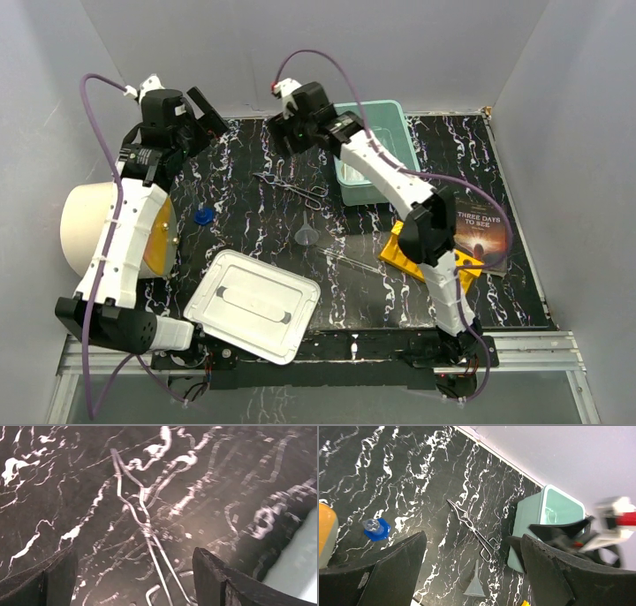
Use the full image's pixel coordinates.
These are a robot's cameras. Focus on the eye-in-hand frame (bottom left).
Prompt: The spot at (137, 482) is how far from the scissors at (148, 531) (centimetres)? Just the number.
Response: 6.7

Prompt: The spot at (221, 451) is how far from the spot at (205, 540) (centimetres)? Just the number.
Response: 11.8

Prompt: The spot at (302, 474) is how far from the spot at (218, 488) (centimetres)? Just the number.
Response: 11.1

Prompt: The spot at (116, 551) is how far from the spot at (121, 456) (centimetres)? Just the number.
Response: 12.8

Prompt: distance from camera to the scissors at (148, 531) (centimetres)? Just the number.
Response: 35.2

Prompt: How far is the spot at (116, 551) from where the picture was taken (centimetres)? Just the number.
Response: 35.1

